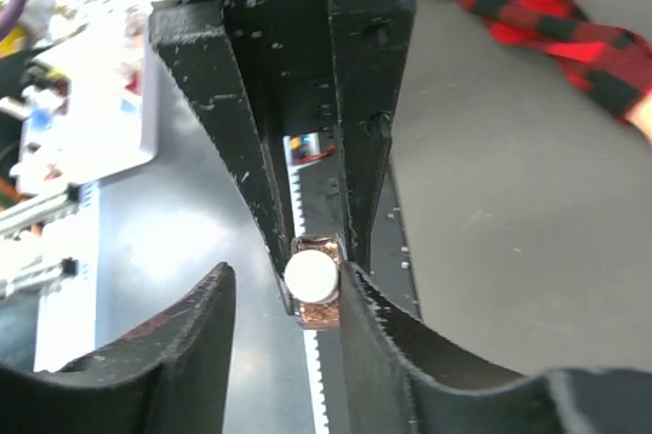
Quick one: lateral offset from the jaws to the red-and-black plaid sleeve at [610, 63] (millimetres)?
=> It comes to 269 millimetres right.
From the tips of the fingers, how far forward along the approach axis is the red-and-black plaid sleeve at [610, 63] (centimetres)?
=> The red-and-black plaid sleeve at [610, 63]: 27.0 centimetres.
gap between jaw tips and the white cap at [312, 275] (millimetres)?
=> About 8 millimetres straight-line.
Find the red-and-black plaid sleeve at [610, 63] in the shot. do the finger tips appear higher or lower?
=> In the shot, the finger tips appear lower than the red-and-black plaid sleeve at [610, 63].
